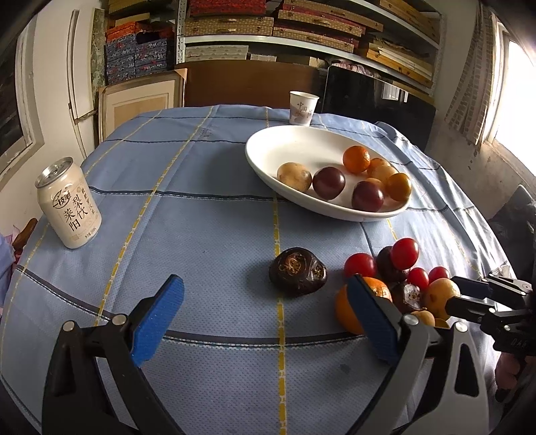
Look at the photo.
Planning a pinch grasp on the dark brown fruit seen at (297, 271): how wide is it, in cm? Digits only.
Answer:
4.5
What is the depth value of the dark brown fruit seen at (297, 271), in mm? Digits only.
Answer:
161
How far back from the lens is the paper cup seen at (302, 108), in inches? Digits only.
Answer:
17.2
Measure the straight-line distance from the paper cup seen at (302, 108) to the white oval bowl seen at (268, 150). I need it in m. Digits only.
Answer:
0.217
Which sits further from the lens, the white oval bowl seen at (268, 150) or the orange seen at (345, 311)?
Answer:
white oval bowl
